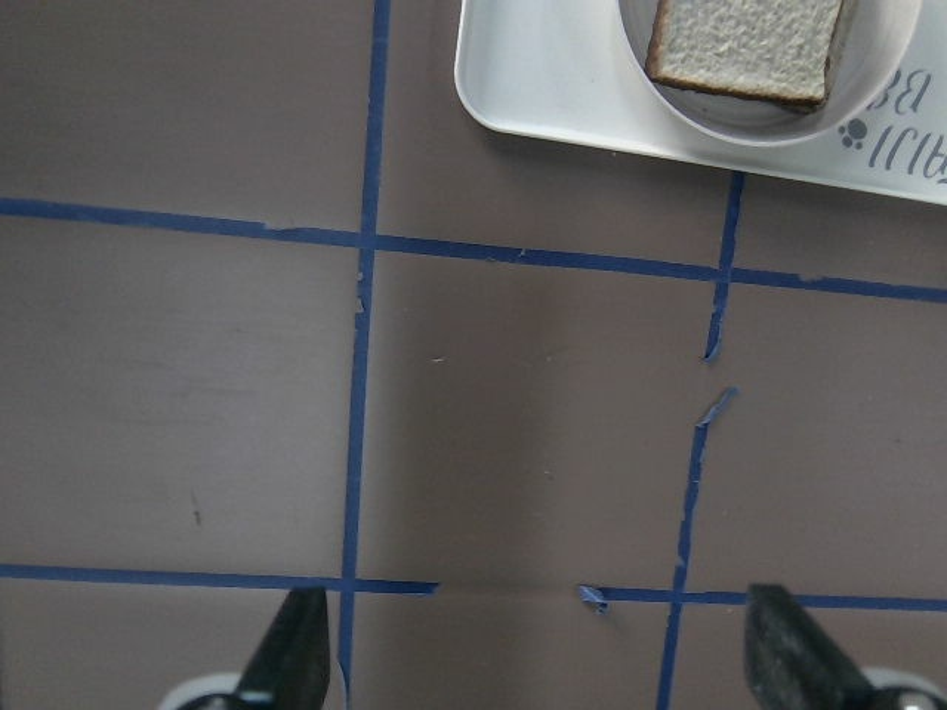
In the gripper frame, where vertically is the bread compared with the gripper's line of pointing? [cm] -> 21.6 centimetres up
How much more forward travel do the fingers need to be level with the bread? [cm] -> About 28.0 centimetres
How far should the hand move laterally to line up with the bread? [cm] -> 14.8 centimetres right
